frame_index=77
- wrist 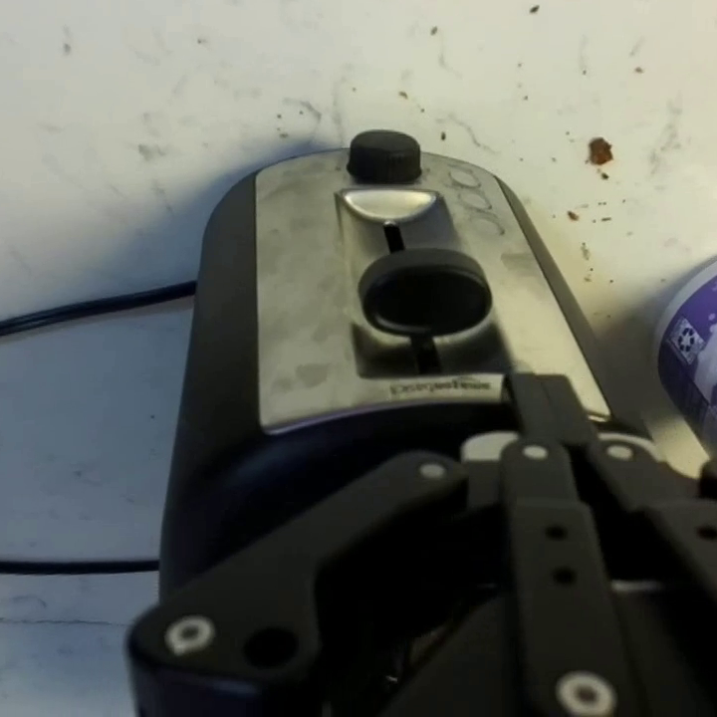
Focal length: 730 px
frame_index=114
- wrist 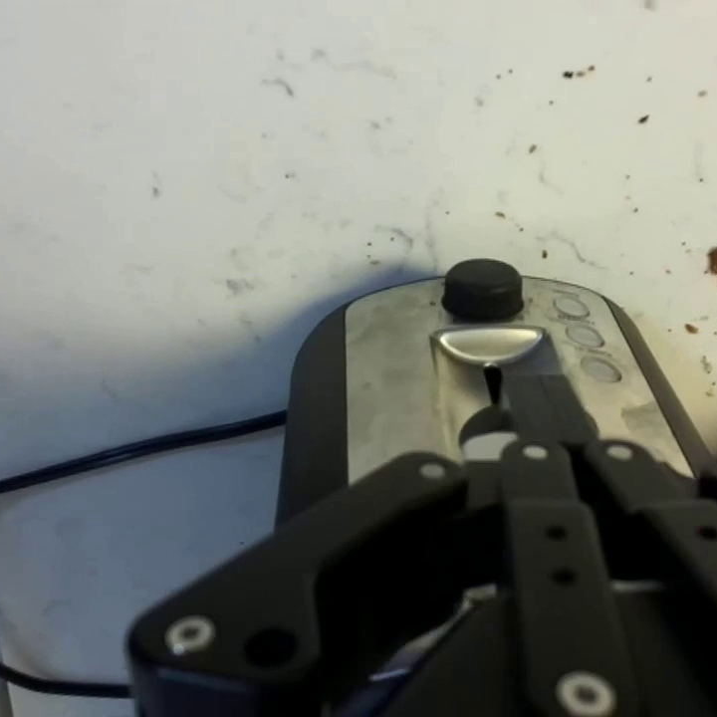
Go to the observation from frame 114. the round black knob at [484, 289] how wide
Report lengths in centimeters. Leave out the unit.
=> 2.8
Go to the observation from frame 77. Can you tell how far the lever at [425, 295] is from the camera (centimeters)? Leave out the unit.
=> 20.6
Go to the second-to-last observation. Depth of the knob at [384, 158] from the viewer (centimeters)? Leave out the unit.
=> 27.6
